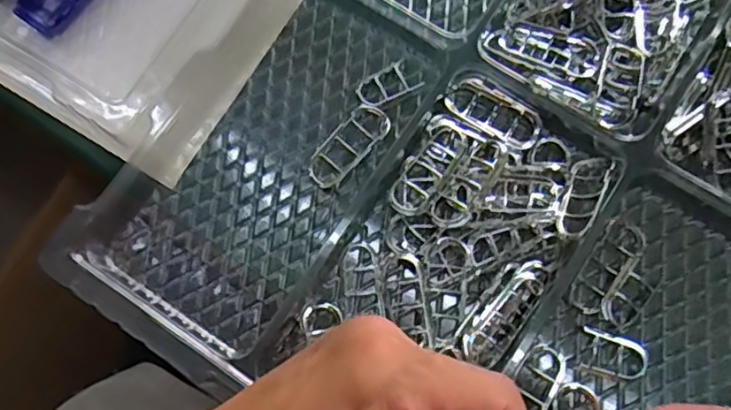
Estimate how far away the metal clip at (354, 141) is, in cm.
34.3
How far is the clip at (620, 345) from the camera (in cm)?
31.4
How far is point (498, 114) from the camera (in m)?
0.333
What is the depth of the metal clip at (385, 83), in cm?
35.0
